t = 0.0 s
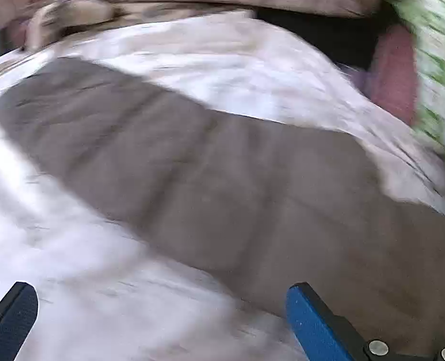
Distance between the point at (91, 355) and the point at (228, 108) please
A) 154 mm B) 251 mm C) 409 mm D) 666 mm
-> B)
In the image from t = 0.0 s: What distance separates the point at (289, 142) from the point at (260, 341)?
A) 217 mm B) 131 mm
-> B)
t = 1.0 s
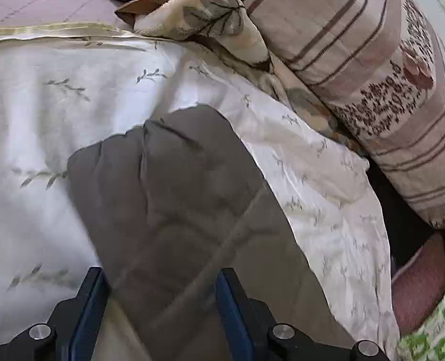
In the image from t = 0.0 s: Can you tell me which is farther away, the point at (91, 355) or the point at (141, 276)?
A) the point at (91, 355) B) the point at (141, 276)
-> B)
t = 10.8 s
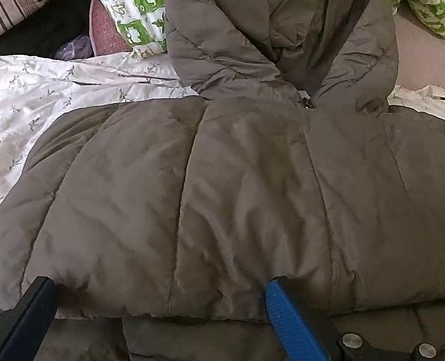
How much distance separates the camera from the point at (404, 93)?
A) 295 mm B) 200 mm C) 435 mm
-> C)
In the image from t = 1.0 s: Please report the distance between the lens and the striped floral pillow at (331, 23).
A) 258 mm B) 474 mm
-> A)
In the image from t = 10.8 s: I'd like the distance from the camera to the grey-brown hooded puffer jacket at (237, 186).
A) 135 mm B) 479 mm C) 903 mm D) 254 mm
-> A)
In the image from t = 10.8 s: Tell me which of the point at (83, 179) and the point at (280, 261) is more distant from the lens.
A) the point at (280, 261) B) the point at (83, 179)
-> B)
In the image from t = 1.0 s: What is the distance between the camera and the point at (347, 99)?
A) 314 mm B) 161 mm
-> A)
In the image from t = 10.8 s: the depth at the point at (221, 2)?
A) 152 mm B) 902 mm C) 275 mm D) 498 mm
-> C)
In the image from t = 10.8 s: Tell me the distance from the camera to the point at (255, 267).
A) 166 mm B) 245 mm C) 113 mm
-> C)
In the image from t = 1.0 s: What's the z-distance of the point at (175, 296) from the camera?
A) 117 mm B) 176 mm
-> A)
